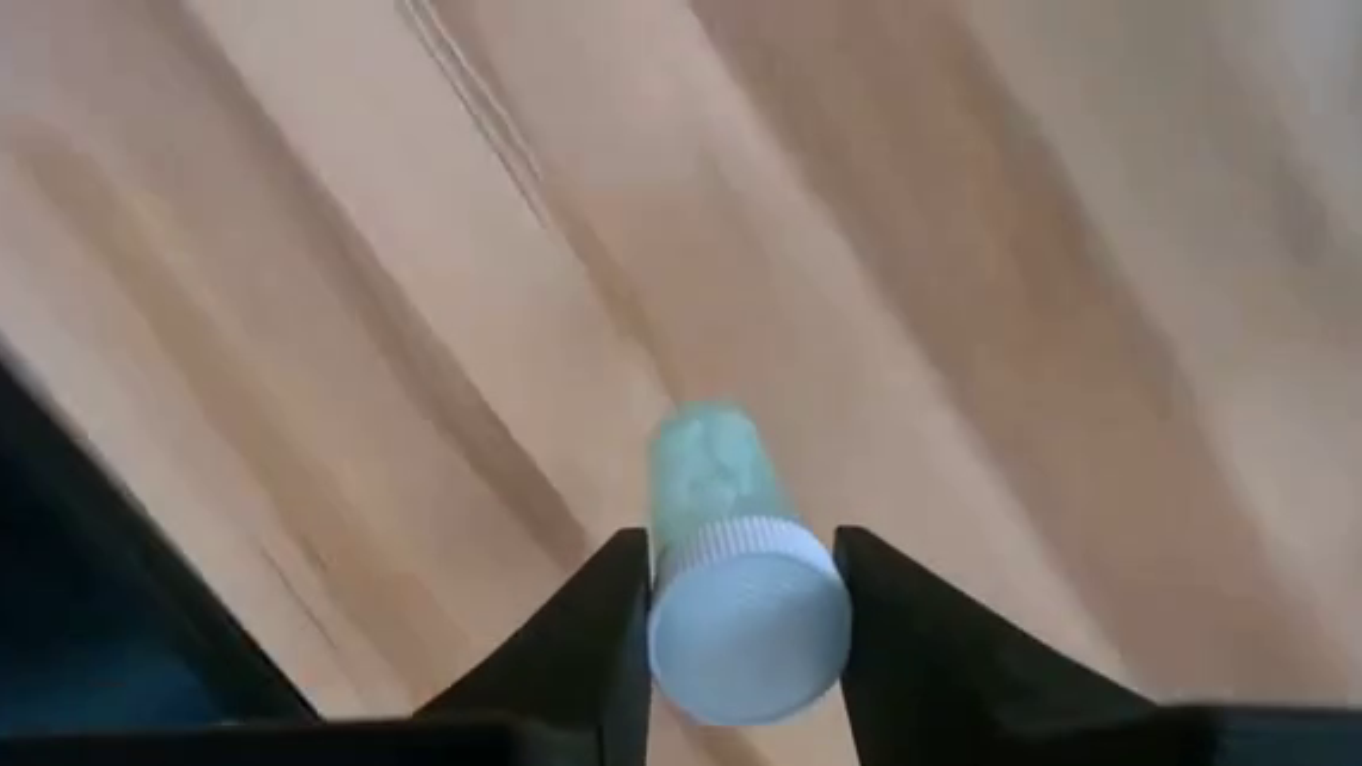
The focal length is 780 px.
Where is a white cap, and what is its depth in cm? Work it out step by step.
Pixel: (752, 604)
Edges: (750, 516), (750, 724)
Span in the image = 724 - 516 = 208 px
Physical span ≈ 2.5 cm
Depth = focal length × physical span / span in the image = 780 × 2.5 / 208 = 9.4 cm
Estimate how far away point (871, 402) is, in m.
0.177
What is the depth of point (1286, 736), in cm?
3.5
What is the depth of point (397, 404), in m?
0.191
